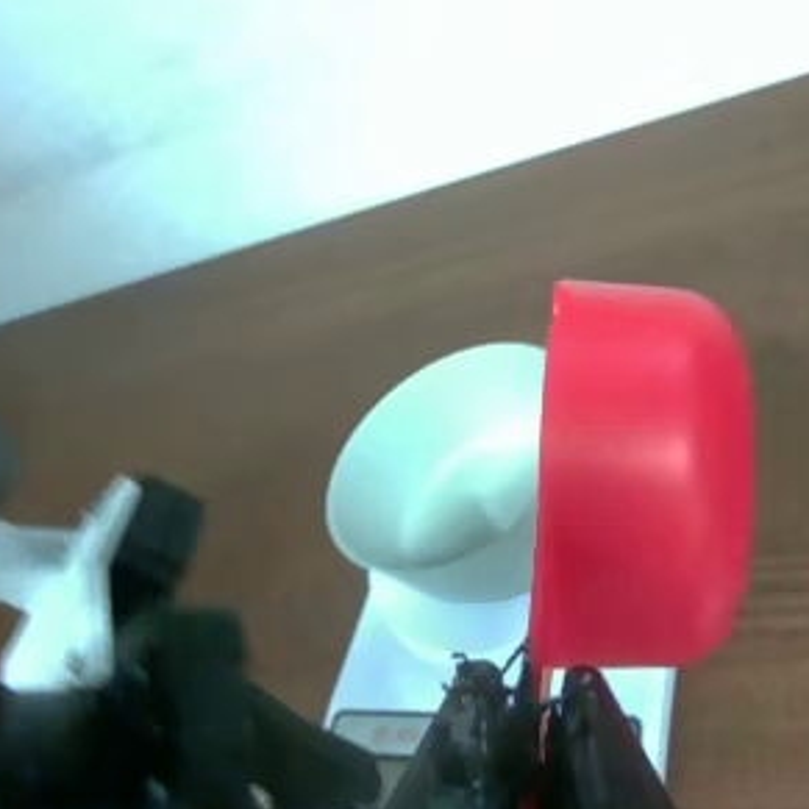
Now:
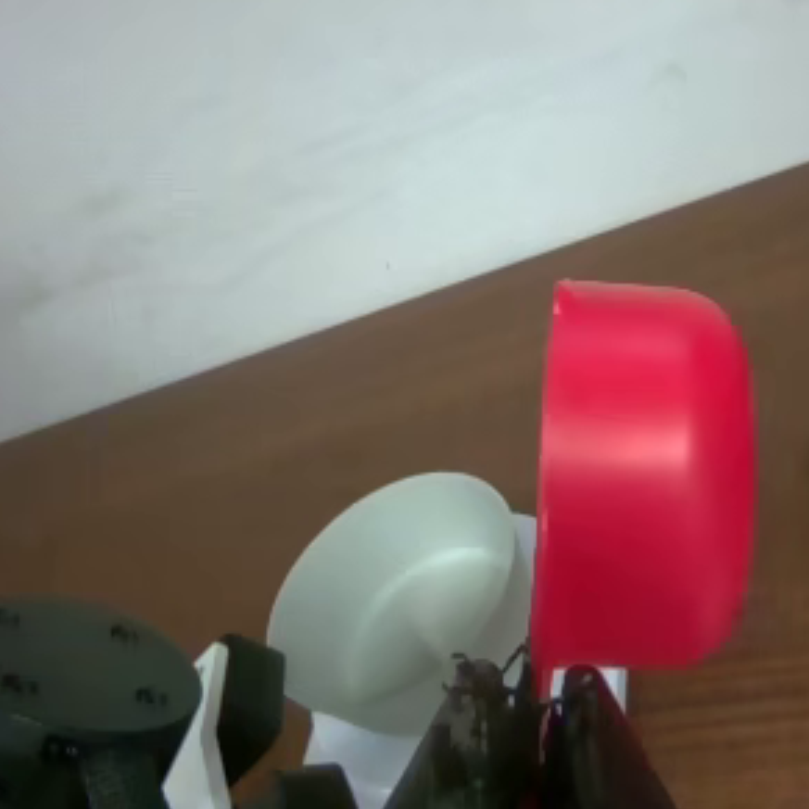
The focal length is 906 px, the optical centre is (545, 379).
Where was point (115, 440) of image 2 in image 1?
[178, 303]
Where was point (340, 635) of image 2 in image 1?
[399, 501]
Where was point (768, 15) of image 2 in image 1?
out of view
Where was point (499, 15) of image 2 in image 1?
out of view
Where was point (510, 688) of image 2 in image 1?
on the gripper
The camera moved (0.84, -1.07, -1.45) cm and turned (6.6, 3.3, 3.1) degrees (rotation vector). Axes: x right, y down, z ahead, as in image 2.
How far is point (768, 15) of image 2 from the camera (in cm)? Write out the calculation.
In image 1: out of view, so can't triangulate
Depth ≈ 58.3 cm
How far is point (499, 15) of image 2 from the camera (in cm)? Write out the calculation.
In image 1: out of view, so can't triangulate
Depth ≈ 59.8 cm
